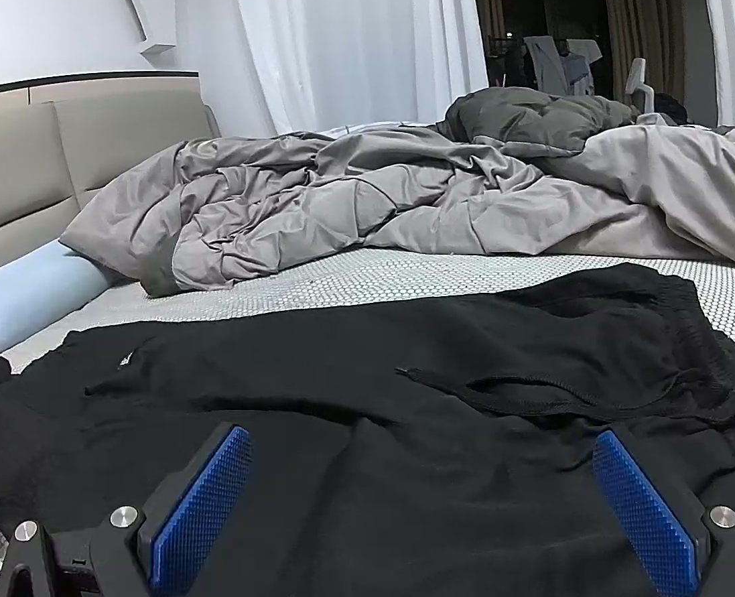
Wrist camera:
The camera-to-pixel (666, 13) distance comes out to 255.3 centimeters.
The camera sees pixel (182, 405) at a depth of 31.9 centimeters.
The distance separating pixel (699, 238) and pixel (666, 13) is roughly 433.9 centimeters.
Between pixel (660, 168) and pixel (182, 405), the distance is 66.7 centimeters.
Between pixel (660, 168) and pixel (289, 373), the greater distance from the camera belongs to pixel (660, 168).
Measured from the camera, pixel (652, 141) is 47.9 centimeters away.
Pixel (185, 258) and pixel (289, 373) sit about 50.2 centimeters from each other.
